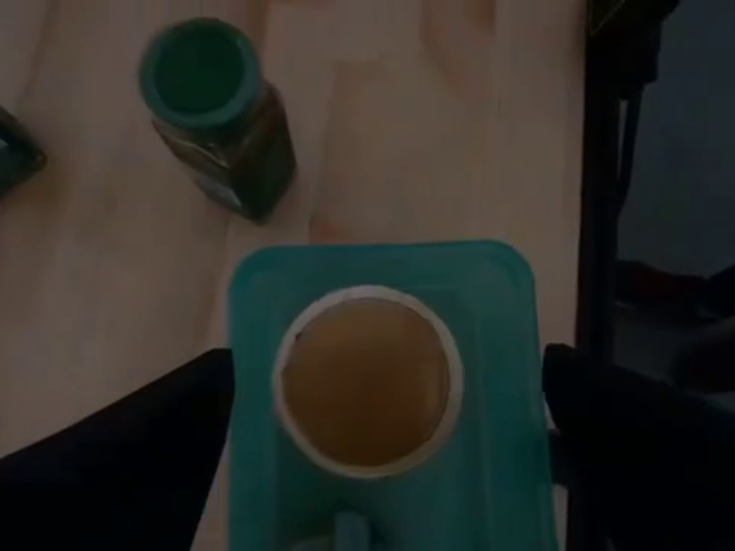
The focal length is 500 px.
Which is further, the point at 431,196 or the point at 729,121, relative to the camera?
the point at 729,121

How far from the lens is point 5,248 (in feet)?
0.889

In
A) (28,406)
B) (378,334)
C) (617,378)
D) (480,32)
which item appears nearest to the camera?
(617,378)

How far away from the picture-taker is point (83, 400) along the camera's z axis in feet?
0.847

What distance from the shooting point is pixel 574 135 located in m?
0.299

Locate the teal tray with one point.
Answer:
[253, 291]

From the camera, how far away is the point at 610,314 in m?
0.282

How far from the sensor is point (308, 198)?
28.5 centimetres

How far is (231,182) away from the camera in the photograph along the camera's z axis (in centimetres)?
21.9

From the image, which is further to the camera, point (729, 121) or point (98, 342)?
point (729, 121)

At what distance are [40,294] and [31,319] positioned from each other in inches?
0.56

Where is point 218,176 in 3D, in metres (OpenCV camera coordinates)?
(-0.066, -0.043, 0.216)

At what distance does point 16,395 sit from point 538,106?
13.35 inches

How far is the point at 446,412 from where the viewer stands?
16.0cm

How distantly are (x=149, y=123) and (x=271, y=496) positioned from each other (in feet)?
0.724

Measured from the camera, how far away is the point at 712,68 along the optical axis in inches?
43.64

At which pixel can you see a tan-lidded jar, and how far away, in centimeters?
(365, 381), 16.0 centimeters

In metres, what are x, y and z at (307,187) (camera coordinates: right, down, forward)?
(-0.035, -0.051, 0.286)

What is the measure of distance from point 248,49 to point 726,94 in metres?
1.265
